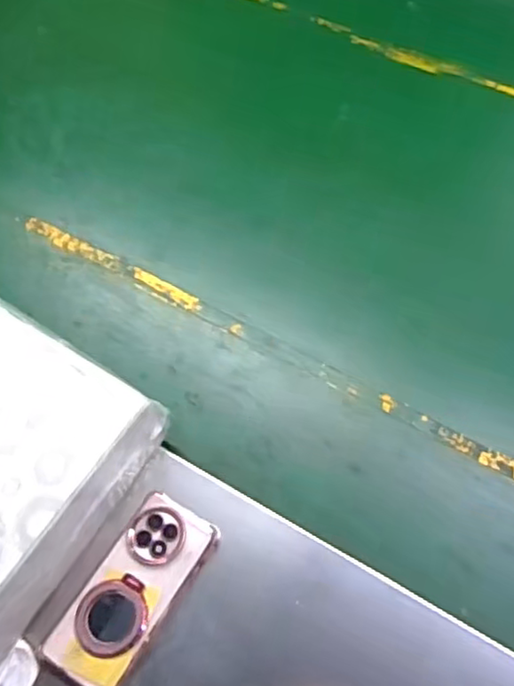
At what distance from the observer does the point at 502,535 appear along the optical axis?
23.51 inches

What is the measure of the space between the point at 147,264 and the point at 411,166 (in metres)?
0.346

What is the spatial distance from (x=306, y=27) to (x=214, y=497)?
2.198 feet

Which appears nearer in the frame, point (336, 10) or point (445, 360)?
point (445, 360)

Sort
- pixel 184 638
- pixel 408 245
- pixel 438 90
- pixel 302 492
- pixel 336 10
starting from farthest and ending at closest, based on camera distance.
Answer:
pixel 336 10, pixel 438 90, pixel 408 245, pixel 302 492, pixel 184 638

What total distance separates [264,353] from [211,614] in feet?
0.871

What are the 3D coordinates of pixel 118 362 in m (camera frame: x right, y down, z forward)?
(-0.147, 0.021, 0.705)

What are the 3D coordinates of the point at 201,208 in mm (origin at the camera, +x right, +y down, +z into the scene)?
(-63, -159, 768)

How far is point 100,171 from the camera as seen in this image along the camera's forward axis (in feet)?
2.705

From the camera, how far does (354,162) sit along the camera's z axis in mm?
797

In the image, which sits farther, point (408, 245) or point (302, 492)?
point (408, 245)

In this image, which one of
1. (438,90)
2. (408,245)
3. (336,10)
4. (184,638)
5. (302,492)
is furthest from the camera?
(336,10)

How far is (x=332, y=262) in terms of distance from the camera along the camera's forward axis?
28.91 inches

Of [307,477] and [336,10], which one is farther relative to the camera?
[336,10]

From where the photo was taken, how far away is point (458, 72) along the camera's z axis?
2.731 ft

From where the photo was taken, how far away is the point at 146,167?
0.813 m

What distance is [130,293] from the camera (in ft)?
2.434

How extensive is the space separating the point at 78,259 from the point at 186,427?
0.837 ft

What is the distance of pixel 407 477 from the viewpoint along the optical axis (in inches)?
24.59

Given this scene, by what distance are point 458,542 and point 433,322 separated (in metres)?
0.239

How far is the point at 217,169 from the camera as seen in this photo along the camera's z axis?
79.1 centimetres

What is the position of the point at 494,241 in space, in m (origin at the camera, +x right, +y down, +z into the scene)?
(0.285, -0.121, 0.748)

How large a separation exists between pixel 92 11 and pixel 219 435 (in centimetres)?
67.5
